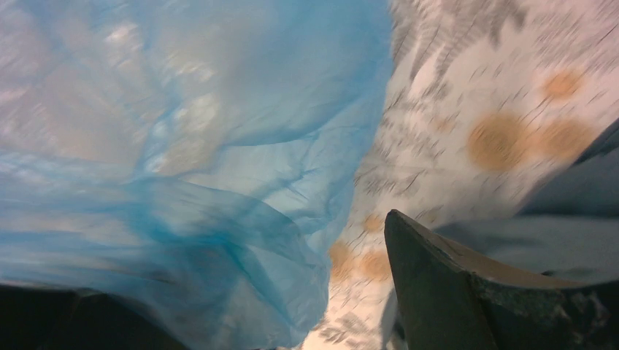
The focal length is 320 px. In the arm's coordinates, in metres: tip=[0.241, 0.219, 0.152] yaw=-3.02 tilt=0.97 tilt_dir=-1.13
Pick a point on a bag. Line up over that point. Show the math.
Bag: at (190, 107)
Where the gripper would land: (381, 203)
Error right in the picture: about -0.163 m
Error up in the picture: about 0.090 m
Picture right, in the arm's axes = (cos(yaw), sin(yaw)) = (cos(-3.02), sin(-3.02)) = (-0.993, -0.121)
Picture up, in the arm's axes = (-sin(yaw), cos(yaw)) = (0.121, -0.993)
Move = error right * picture right + error up * picture up = -0.163 * (-0.993, -0.121) + 0.090 * (0.121, -0.993) = (0.173, -0.070) m
Goal = tip + move = (0.241, 0.219) + (0.173, -0.070) = (0.414, 0.149) m
Length of the move = sqrt(0.173^2 + (-0.070)^2) = 0.187 m
Lined up to begin with (within 0.02 m)? 0.187 >= 0.02, so no
